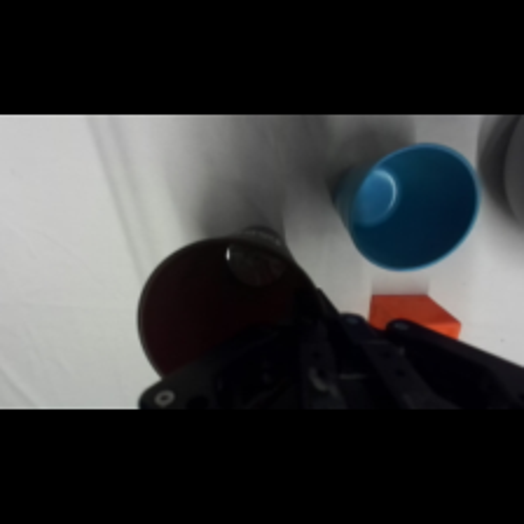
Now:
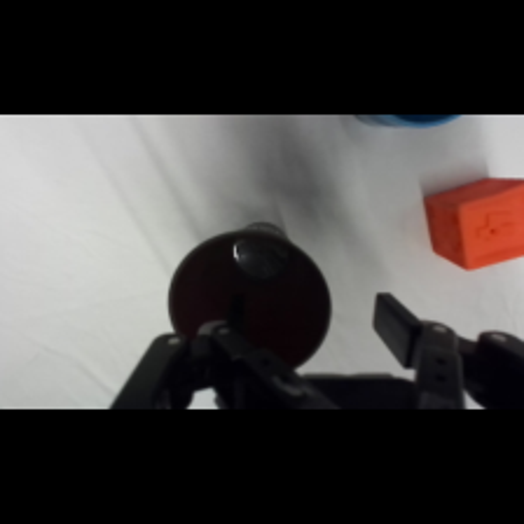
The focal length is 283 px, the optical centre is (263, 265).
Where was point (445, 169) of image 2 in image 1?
[395, 278]
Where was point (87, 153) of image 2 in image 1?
[55, 150]
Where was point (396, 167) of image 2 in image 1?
[357, 263]
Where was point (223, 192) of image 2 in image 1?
[193, 236]
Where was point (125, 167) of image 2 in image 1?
[95, 178]
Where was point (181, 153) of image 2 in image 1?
[160, 185]
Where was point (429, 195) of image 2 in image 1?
[376, 294]
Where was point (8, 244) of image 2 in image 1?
out of view
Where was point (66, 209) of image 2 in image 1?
[14, 198]
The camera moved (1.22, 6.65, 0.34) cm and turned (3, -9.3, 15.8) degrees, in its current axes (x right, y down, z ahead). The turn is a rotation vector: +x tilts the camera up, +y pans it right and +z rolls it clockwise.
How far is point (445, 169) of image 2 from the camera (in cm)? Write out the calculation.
In image 1: (395, 278)
Lens distortion: small
With the camera's turn undone = (395, 278) rotated by (-3, 9.3, -15.8) degrees = (456, 248)
Parallax in y = 248 - 169 = 79 px
Pixels from centre = 248 - 265 = -17 px
Depth = (focal length * move down - pixels from centre * move ahead) / parallax = (283 * 6.65 - (-17) * 0.34) / 79 = (1881.95 - (-5.78)) / 79 = 1887.73 / 79 = 23.9 cm
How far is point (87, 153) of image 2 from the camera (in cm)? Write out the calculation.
In image 1: (55, 150)
Lens distortion: small
With the camera's turn undone = (55, 150) rotated by (-3, 9.3, -15.8) degrees = (102, 225)
Parallax in y = 225 - 153 = 72 px
Pixels from centre = 225 - 265 = -40 px
Depth = (focal length * move down - pixels from centre * move ahead) / parallax = (283 * 6.65 - (-40) * 0.34) / 72 = (1881.95 - (-13.6)) / 72 = 1895.55 / 72 = 26.3 cm
